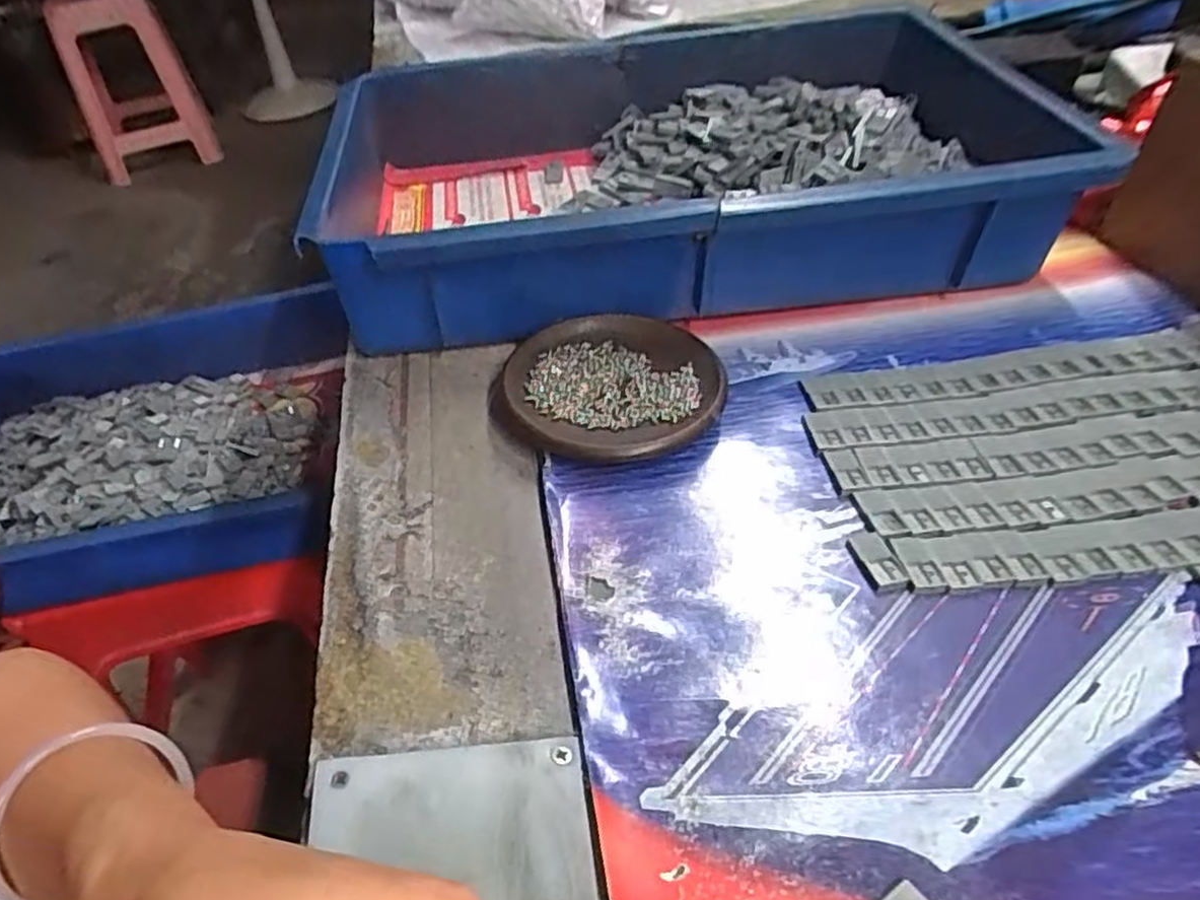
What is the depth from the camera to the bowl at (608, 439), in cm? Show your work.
Edge pixels: (496, 386), (728, 386)
True size across the view ≈ 12.2 cm
Size in the image = 728 - 496 = 232 px
Focal length ≈ 730 px
Depth = focal length · true size / size in the image = 730 · 12.2 / 232 = 38.4 cm
